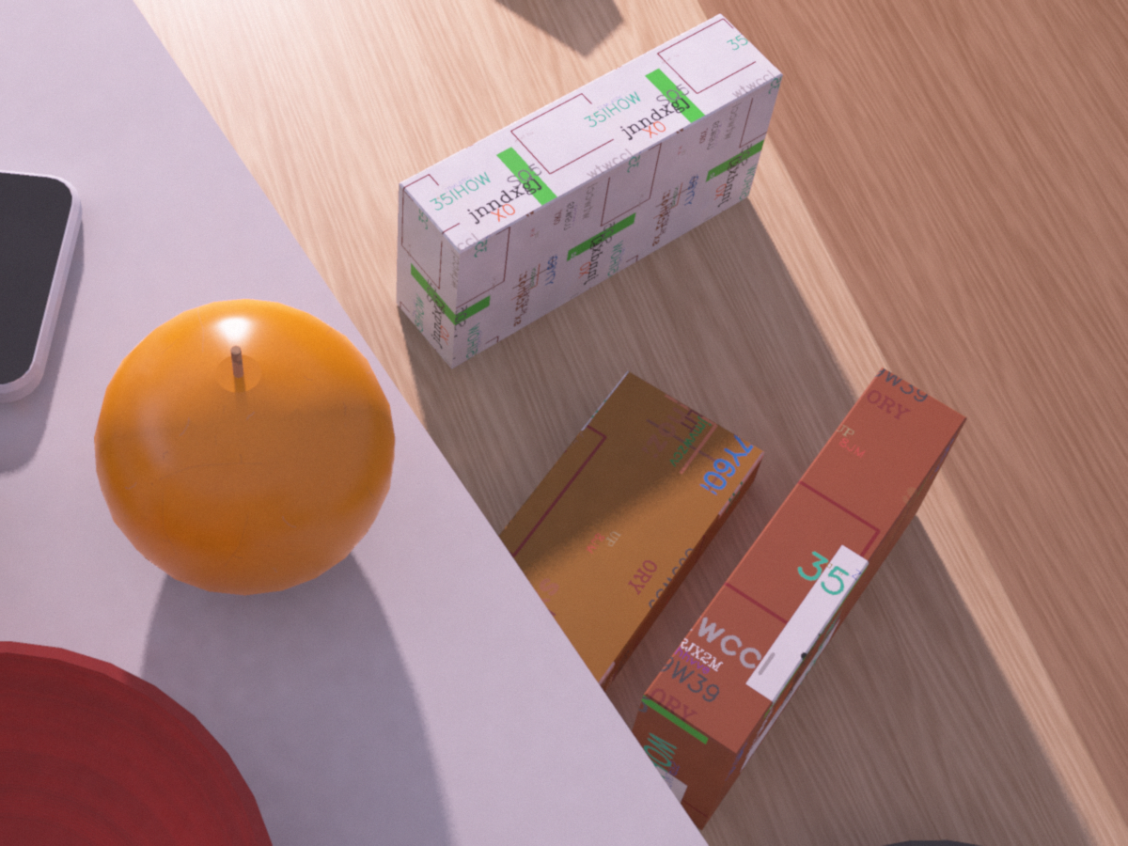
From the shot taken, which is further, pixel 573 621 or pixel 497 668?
pixel 573 621

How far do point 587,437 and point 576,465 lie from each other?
14 millimetres

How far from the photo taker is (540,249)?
770 mm

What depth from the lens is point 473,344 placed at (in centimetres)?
79.5

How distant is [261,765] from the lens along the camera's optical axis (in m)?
0.462

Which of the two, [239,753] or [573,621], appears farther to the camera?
[573,621]

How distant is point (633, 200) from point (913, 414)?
16.0 centimetres

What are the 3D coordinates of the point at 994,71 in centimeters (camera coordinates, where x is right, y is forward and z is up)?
(45.0, 191.6, 36.6)

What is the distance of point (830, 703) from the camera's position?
735 mm

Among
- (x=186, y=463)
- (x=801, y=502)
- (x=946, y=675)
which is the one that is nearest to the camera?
(x=186, y=463)

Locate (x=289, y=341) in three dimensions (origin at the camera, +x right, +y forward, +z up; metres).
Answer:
(-0.067, 0.448, 0.020)

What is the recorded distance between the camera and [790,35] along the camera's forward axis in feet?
6.290

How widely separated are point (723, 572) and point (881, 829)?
122mm

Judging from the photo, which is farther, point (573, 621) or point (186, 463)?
point (573, 621)

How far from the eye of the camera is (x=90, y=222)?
21.42 inches

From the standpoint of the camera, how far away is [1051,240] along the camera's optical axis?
1.807 meters

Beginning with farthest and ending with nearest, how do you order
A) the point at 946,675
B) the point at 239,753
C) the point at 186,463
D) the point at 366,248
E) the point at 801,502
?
the point at 366,248
the point at 946,675
the point at 801,502
the point at 239,753
the point at 186,463

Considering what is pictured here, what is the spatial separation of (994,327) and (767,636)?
3.769ft

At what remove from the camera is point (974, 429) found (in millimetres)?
1683

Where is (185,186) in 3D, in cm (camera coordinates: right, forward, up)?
(-11.4, 55.4, 7.1)

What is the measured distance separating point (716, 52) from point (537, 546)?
23.3 cm

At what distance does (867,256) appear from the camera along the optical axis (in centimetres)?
177.6

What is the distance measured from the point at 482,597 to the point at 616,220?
0.334 meters
